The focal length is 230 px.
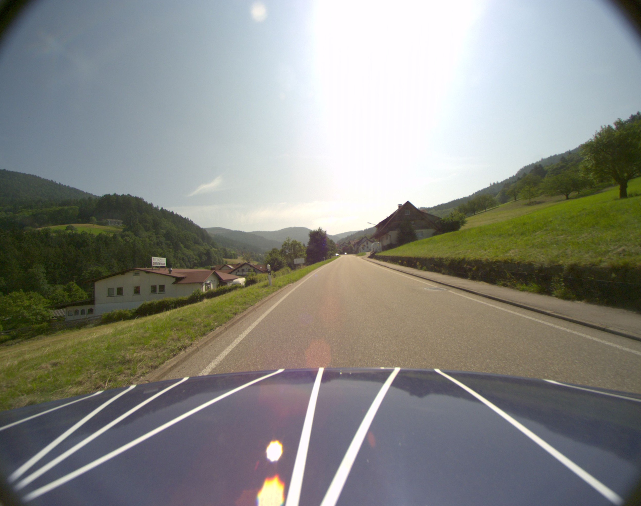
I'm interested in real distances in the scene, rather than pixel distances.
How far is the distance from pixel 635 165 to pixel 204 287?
63.6 m

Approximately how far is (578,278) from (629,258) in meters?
0.95

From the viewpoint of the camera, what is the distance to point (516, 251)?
8.52 meters

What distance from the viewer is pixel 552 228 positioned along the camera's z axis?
851cm

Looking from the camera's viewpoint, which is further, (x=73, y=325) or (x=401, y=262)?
(x=73, y=325)

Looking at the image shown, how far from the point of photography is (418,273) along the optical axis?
14.7 metres

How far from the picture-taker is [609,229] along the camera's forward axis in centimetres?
663

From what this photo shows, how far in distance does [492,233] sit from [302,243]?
42286 millimetres

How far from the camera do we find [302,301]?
8058mm

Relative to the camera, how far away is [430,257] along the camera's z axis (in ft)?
49.3

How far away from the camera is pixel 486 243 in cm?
1112

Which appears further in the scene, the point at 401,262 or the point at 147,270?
the point at 147,270

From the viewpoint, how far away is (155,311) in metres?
30.0

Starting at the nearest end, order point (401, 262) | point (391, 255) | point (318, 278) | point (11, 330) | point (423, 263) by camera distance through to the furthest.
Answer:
point (318, 278)
point (423, 263)
point (401, 262)
point (391, 255)
point (11, 330)

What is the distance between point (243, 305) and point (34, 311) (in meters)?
51.5

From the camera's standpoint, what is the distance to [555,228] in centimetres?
841

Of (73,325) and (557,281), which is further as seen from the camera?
(73,325)

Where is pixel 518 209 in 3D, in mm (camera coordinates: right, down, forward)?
(65374, -15354, 74705)

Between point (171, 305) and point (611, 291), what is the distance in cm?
3687

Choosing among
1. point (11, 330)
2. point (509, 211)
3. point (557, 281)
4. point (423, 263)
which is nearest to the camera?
point (557, 281)

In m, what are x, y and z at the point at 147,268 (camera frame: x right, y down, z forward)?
(-30.70, 2.22, 39.65)

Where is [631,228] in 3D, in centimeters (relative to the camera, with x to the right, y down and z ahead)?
(823, -70, 597)

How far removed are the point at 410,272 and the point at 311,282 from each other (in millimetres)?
7136
